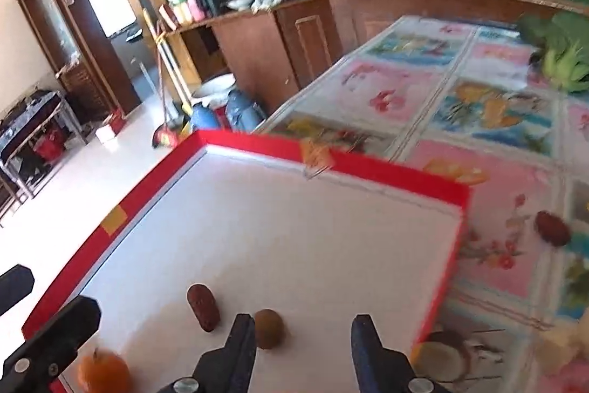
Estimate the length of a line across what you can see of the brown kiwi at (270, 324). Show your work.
True size: about 2.2 cm
Edges: (269, 309), (272, 349)
Size in the image = sqrt((272 - 269)^2 + (349 - 309)^2) = 40 px
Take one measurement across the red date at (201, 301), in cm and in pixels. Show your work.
True size: about 3.0 cm
Edges: (193, 284), (215, 328)
Size in the image = sqrt((215 - 193)^2 + (328 - 284)^2) = 49 px
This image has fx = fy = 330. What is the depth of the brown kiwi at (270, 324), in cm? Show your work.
Depth = focal length * true size / size in the image = 330 * 2.2 / 40 = 18.2 cm
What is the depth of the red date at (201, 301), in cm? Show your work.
Depth = focal length * true size / size in the image = 330 * 3.0 / 49 = 20.2 cm
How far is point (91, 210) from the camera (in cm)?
190.1
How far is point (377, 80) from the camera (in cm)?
36.6
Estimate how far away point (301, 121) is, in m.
0.331
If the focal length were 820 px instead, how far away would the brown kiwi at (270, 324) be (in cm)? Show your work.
Depth = focal length * true size / size in the image = 820 * 2.2 / 40 = 45.1 cm
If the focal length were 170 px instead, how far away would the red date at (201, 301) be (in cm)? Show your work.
Depth = focal length * true size / size in the image = 170 * 3.0 / 49 = 10.4 cm
